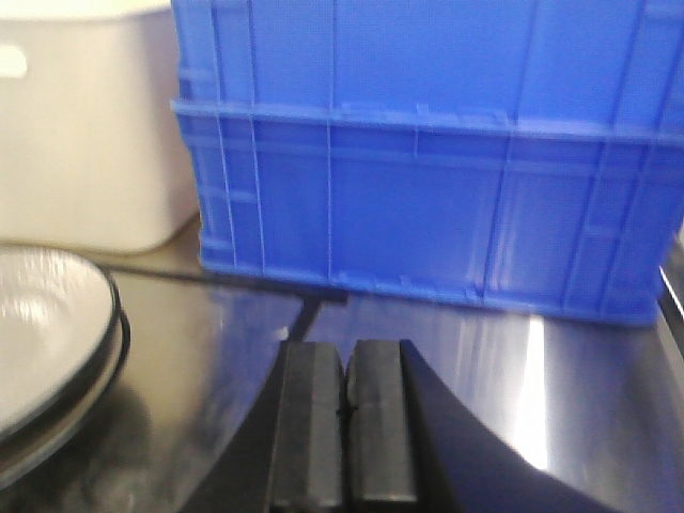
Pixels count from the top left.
Tell me whether the crates at 428,159 is closer to the camera than the spot at 48,338.

no

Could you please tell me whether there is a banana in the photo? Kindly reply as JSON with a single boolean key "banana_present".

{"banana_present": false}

For this photo, is pixel 183,431 or pixel 671,306 closer to the camera?

pixel 183,431

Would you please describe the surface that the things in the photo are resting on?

They are resting on a shiny, reflective metallic-looking surface.

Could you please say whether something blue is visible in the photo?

Yes, there is.

Distance, the spot at 48,338 to the crates at 428,159? Roughly is fine. Say it as you would aloud.

twenty-nine centimetres

